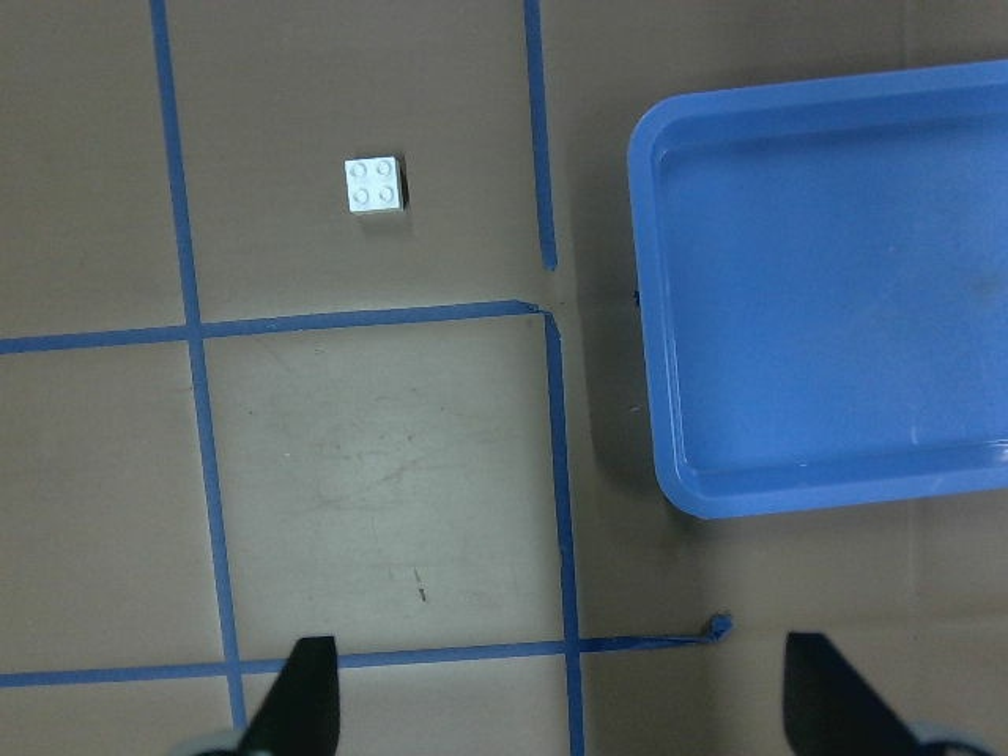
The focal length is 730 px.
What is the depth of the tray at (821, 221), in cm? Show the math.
Actual size ≈ 26.5 cm
Opposite edges: (814, 80), (853, 502)
Size in pixels = sqrt((853 - 814)^2 + (502 - 80)^2) = 424 px
Depth = focal length * actual size / size in pixels = 730 * 26.5 / 424 = 45.6 cm
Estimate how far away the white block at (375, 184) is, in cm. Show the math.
Actual size ≈ 3.5 cm
Opposite edges: (346, 187), (400, 182)
Size in pixels = sqrt((400 - 346)^2 + (187 - 182)^2) = 54 px
Depth = focal length * actual size / size in pixels = 730 * 3.5 / 54 = 47.3 cm
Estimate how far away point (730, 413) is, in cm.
49.5
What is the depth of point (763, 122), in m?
0.458
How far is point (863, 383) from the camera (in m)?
0.490
